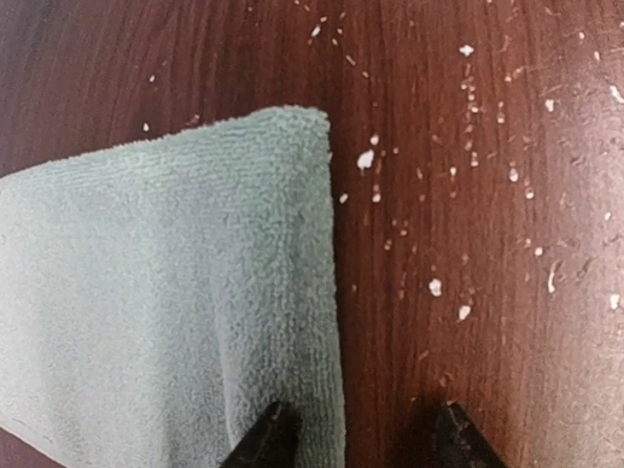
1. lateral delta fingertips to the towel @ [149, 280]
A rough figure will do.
left by 0.07m
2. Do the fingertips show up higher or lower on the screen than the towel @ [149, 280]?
lower
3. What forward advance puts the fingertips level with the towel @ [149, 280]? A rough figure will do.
0.03m
